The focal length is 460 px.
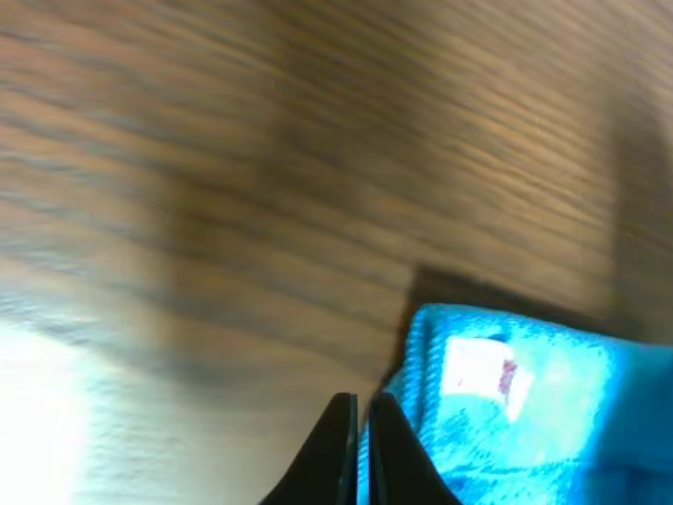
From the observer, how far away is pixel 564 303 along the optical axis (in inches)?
7.65

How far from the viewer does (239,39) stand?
14.1 cm

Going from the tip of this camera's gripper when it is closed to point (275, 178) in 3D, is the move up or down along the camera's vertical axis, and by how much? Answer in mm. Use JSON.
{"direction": "up", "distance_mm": 58}

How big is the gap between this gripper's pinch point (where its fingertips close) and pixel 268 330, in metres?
0.062

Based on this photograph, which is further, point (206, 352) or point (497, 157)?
point (497, 157)

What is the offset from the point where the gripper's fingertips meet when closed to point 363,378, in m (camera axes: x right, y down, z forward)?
(0.006, 0.011, 0.069)

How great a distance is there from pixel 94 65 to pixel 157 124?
2.2 centimetres

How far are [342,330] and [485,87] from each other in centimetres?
10.7

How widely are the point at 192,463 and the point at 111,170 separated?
0.093 meters

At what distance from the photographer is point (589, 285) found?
199 mm

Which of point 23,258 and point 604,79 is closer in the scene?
point 23,258

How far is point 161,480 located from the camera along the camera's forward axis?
0.143m

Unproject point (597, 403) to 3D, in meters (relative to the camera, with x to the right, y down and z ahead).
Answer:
(0.104, 0.060, 0.175)

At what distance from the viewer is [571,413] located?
172 mm

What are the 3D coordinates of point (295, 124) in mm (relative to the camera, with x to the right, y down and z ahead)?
(-13, -41, 148)

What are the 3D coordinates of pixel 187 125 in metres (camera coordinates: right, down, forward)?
(-0.044, -0.038, 0.138)

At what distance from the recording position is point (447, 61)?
6.52 inches

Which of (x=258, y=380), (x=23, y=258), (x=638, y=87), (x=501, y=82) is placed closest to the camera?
(x=23, y=258)

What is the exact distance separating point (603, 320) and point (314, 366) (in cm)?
13.9

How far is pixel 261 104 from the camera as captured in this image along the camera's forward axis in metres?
0.144

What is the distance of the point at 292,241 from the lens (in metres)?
0.151

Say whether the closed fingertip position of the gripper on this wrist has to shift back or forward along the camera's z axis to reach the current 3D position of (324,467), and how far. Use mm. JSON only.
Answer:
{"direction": "back", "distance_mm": 32}

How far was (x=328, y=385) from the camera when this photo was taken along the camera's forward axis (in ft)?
0.524

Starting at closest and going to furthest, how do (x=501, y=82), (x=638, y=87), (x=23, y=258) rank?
(x=23, y=258), (x=501, y=82), (x=638, y=87)

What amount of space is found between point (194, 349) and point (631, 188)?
20.0 cm

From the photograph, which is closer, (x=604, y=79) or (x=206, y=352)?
(x=206, y=352)

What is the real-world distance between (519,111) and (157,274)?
5.78 inches
